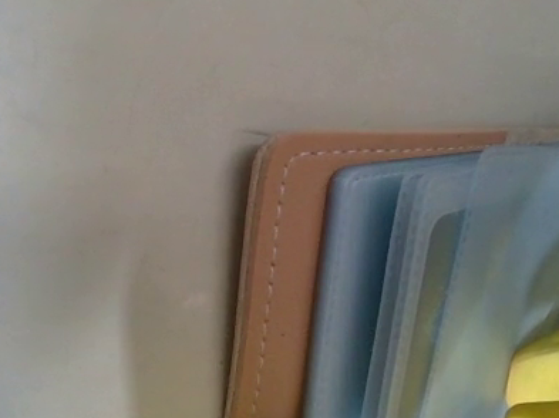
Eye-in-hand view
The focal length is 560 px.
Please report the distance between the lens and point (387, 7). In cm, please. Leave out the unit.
8.6
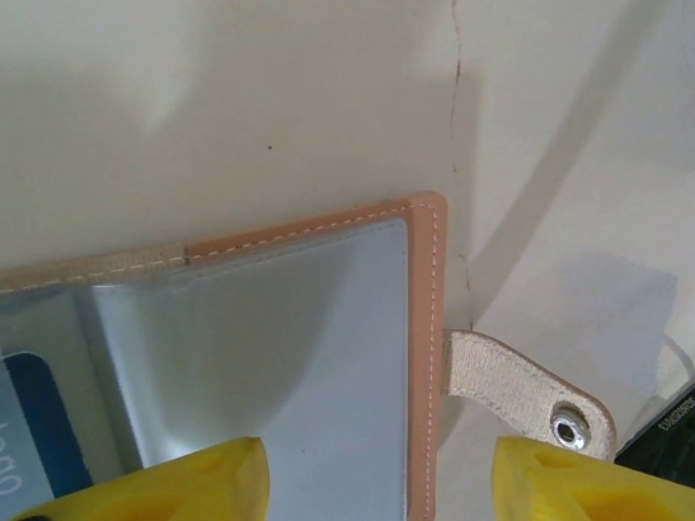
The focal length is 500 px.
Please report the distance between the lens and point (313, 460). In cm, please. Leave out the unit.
10.8
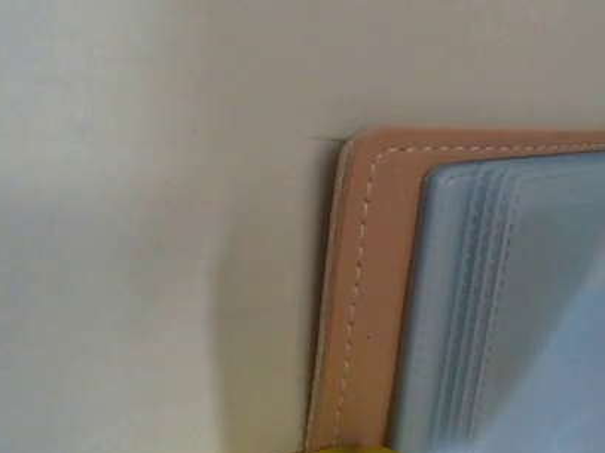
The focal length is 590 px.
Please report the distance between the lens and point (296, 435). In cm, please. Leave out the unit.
8.5
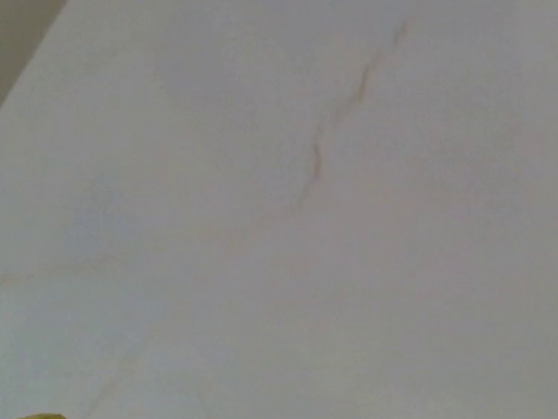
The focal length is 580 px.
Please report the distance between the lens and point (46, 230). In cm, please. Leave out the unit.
25.7
